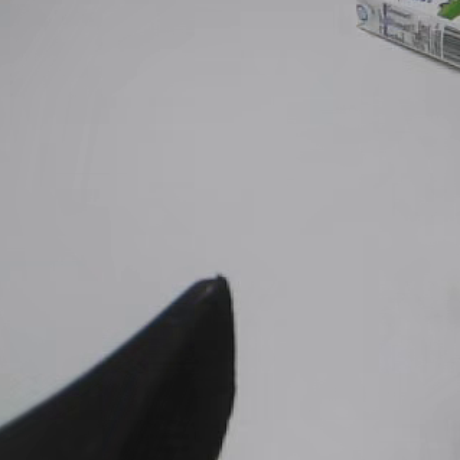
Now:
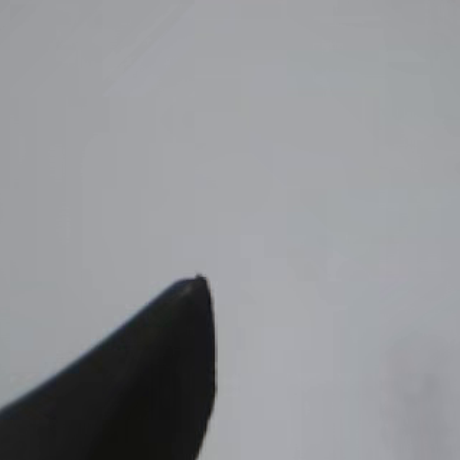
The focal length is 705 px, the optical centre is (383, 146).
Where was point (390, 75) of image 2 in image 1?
[450, 162]
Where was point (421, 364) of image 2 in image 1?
out of view
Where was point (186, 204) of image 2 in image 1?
[259, 276]
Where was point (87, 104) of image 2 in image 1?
[174, 185]
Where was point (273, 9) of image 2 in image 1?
[342, 103]
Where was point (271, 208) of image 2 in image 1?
[338, 282]
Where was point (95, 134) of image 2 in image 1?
[180, 212]
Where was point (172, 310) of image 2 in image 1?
on the gripper
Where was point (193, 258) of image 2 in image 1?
[264, 327]
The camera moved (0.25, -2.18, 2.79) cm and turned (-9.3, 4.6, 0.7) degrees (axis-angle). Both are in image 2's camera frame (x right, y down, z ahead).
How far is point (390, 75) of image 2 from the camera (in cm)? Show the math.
Match in image 1: (450, 162)
Lens distortion: small
Corrected for the turn = (450, 162) rotated by (9.3, -4.6, -0.7) degrees = (393, 47)
Disparity in y = 47 - 75 = -28 px
Pixels from centre = 47 - 146 = -99 px
Depth = (focal length · move down - pixels from centre · move ahead) / disparity = (705 · (-2.18) - (-99) · 2.79) / (-28) = (-1536.9 - (-276.21)) / (-28) = -1260.69 / (-28) = 45.0 cm
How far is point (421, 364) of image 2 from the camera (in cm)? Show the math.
Match in image 1: out of view, so can't triangulate
Estimated depth ≈ 34.4 cm
